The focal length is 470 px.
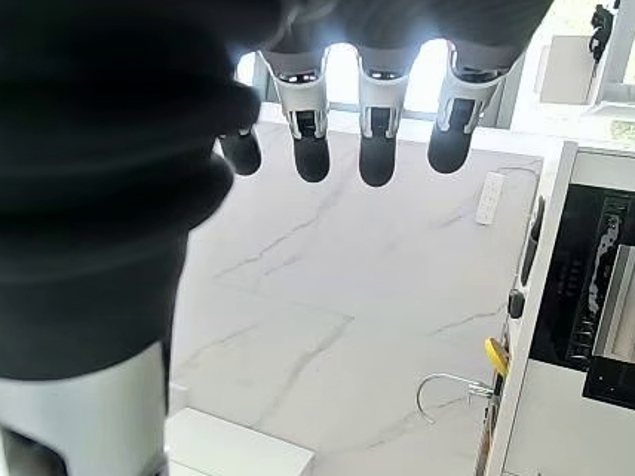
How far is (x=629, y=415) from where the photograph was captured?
135.8cm

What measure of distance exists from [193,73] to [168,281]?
0.092 ft

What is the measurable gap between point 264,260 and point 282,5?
222.9cm

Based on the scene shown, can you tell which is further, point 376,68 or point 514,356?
point 514,356

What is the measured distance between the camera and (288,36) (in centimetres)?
10.0

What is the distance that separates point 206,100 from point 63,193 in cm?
2.0

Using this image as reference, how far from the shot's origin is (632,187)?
4.238 feet

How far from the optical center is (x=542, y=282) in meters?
1.365

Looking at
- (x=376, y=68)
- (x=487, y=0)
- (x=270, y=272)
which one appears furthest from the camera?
(x=270, y=272)

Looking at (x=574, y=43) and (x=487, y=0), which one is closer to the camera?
(x=487, y=0)

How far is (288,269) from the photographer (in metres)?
2.238

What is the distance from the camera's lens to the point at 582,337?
137.0 centimetres

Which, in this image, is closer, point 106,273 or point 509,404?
point 106,273

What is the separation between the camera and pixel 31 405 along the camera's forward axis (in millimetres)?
59

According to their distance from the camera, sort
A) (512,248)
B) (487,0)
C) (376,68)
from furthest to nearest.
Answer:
(512,248)
(376,68)
(487,0)

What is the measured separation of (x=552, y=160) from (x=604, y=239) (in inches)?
11.41

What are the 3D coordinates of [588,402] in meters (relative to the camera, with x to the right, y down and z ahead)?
(0.822, 0.501, 1.392)

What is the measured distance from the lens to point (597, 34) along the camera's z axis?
50.86 inches

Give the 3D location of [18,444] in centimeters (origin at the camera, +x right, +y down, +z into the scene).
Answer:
(-3.9, 2.7, 6.2)

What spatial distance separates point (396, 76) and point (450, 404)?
2151mm

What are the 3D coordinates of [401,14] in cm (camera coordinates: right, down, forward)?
(1.4, -3.8, 7.7)

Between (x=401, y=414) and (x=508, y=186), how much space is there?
3.697 ft

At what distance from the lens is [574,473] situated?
4.677 feet
